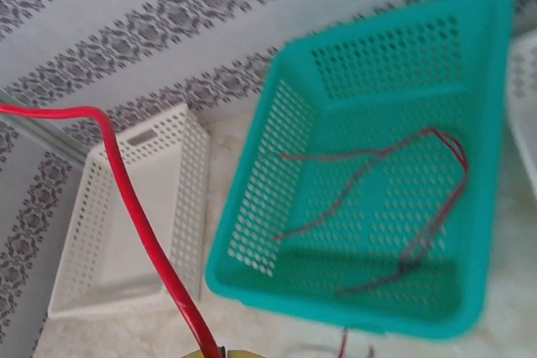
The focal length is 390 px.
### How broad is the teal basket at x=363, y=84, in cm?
I'd estimate 26.1 cm.

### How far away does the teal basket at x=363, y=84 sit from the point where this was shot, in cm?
Looks like 51.0 cm.

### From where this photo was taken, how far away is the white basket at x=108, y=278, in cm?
It's 69.2 cm away.

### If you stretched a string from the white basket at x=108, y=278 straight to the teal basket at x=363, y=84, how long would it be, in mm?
Looks like 517 mm.

